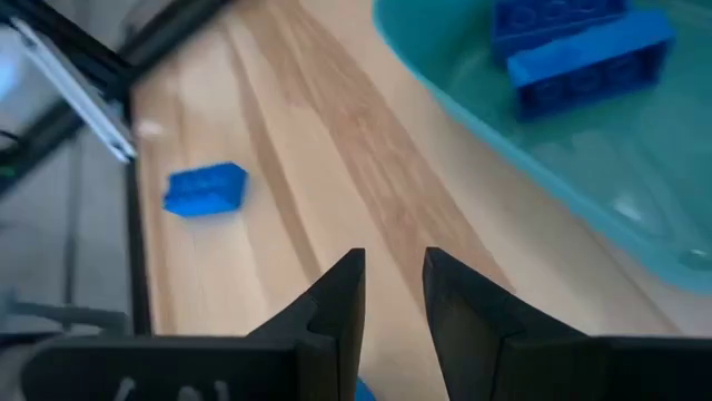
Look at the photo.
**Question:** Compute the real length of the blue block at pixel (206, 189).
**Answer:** 2.6 inches

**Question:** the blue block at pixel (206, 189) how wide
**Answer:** 1.4 inches

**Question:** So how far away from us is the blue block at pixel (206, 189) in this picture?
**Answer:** 10.4 inches

